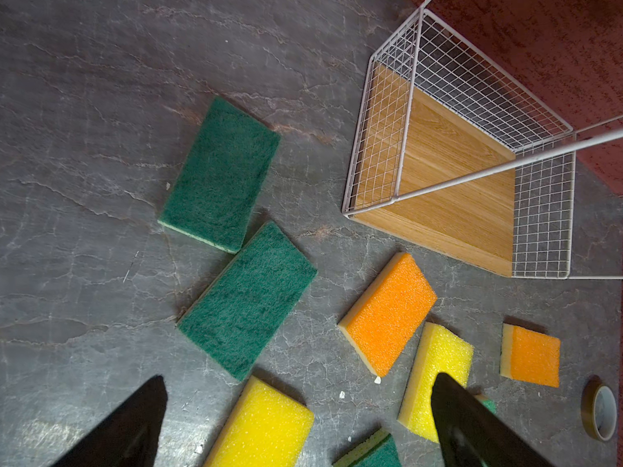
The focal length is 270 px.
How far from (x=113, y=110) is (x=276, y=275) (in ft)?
0.62

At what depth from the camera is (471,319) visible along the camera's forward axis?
0.40 metres

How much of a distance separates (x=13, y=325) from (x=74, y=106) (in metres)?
0.16

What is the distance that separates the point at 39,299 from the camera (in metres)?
0.19

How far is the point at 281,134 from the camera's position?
29.0 cm

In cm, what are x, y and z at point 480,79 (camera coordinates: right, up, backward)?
(26.4, 22.7, -44.7)

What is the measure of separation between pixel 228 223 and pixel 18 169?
0.504 ft

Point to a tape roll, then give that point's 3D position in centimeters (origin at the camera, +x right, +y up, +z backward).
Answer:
[600, 407], at (52.3, -29.5, -52.7)

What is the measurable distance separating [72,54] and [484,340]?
1.822 ft

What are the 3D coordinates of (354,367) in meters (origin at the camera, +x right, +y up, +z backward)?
(0.046, -0.137, -0.305)

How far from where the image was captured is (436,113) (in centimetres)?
38.6

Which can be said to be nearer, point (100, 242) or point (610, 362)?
point (100, 242)

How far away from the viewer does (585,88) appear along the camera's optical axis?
1.562 feet

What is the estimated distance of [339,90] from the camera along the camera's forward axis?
0.33 metres

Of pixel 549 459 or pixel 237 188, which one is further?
pixel 549 459

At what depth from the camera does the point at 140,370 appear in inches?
8.48

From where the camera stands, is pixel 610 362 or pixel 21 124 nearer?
pixel 21 124

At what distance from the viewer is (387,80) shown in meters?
0.35
